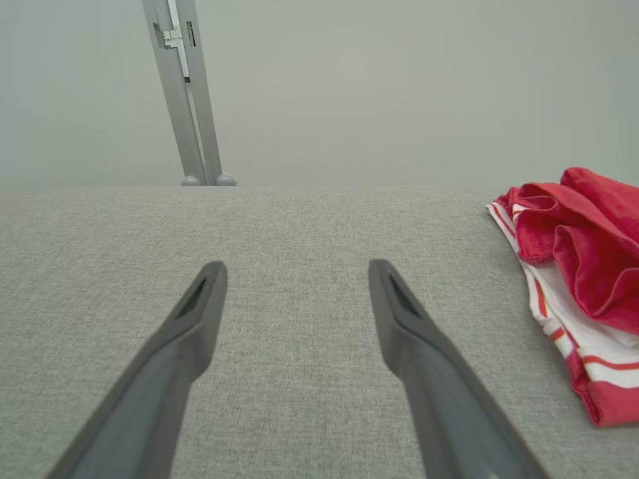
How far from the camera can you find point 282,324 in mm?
201

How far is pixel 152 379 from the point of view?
0.213 feet

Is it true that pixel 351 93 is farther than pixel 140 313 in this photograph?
Yes

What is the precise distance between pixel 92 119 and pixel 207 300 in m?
0.709

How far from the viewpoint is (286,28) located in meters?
0.554

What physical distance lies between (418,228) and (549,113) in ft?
1.655

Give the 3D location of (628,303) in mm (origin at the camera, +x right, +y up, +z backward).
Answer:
(155, -32, -189)

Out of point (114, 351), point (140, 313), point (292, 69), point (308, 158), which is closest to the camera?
point (114, 351)

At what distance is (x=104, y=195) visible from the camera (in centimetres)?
35.2

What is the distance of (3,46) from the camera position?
547mm

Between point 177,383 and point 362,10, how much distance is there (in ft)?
2.007

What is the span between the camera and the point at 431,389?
71mm

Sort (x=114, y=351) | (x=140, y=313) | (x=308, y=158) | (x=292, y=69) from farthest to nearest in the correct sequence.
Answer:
1. (x=308, y=158)
2. (x=292, y=69)
3. (x=140, y=313)
4. (x=114, y=351)

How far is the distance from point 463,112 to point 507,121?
8.1cm

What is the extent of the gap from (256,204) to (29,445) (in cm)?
23.9

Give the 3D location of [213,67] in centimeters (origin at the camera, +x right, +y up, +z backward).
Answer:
(-17.9, 29.0, -58.4)

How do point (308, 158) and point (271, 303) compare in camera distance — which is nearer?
point (271, 303)

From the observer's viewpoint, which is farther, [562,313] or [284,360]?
[562,313]

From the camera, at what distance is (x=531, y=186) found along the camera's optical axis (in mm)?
248

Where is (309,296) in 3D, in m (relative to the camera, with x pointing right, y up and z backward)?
(-0.006, -0.036, -0.222)

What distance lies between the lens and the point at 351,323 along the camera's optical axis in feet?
0.671

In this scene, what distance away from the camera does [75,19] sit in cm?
53.2

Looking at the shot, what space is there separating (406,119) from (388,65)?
9.7 cm
